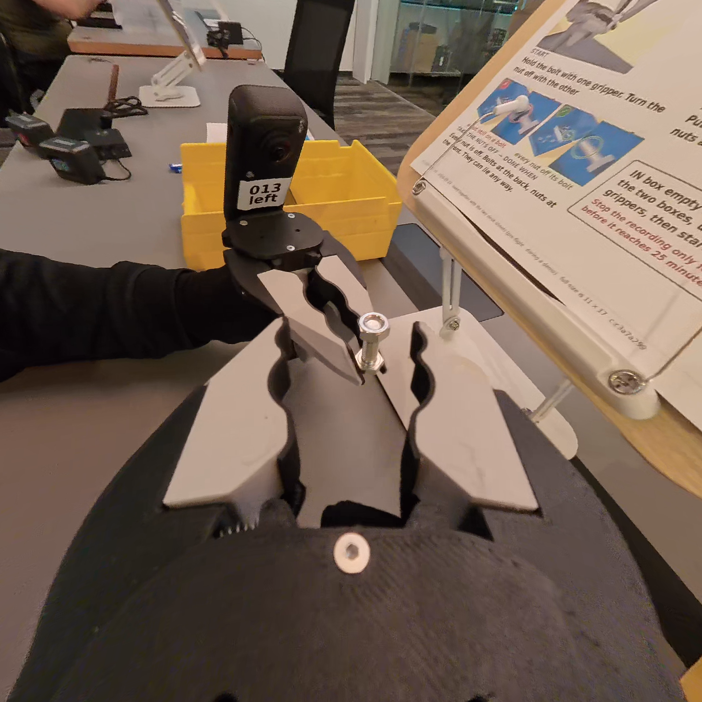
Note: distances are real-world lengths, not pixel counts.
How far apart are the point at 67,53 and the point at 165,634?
95.78 inches

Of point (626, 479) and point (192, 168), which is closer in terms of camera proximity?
point (626, 479)

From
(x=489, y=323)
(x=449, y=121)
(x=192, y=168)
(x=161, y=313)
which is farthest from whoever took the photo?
(x=192, y=168)

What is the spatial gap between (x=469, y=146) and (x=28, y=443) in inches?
17.93

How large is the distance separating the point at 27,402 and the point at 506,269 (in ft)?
1.412

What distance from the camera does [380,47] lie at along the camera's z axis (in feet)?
13.028

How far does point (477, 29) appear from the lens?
381.3 centimetres

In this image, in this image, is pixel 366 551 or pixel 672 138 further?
pixel 672 138

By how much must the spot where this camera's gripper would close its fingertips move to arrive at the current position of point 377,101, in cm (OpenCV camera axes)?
(32.4, -307.7, 350.1)

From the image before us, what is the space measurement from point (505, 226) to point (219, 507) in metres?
0.223

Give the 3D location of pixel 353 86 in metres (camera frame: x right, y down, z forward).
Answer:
(0.028, -3.652, 4.061)

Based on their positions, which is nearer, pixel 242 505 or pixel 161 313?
pixel 242 505

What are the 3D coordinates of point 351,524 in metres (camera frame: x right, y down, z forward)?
(0.000, 0.143, 0.243)

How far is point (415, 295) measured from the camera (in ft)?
1.402

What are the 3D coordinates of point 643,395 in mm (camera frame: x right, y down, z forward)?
(129, 20, 130)

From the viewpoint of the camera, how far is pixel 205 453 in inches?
2.78

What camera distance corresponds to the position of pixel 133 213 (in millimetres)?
509

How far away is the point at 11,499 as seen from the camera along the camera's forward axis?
23.4cm

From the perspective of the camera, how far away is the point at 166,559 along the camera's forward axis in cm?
5.2

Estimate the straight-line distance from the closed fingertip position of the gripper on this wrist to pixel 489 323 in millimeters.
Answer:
316

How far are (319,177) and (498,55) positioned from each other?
0.340 metres

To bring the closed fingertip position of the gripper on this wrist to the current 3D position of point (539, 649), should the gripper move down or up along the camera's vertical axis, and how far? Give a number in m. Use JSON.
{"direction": "down", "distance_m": 0.055}

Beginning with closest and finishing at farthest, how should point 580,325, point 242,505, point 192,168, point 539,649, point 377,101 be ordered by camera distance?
point 539,649 → point 242,505 → point 580,325 → point 192,168 → point 377,101

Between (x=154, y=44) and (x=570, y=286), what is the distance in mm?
1909

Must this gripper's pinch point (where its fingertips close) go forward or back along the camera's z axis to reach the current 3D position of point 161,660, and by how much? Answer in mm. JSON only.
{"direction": "back", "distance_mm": 114}

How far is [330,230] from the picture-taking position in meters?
0.397

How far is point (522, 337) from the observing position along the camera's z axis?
393 mm
